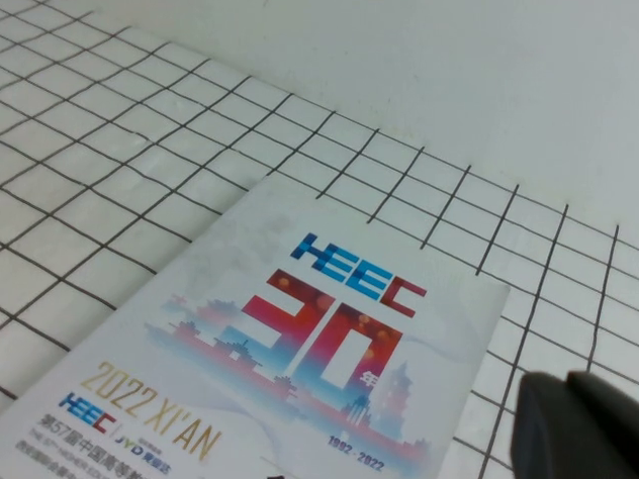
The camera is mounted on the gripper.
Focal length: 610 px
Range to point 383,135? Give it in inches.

24.2 inches, roughly.

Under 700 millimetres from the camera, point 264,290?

yes

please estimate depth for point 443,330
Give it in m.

Maybe 0.423 metres.

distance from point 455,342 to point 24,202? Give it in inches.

Estimated: 12.7 inches.

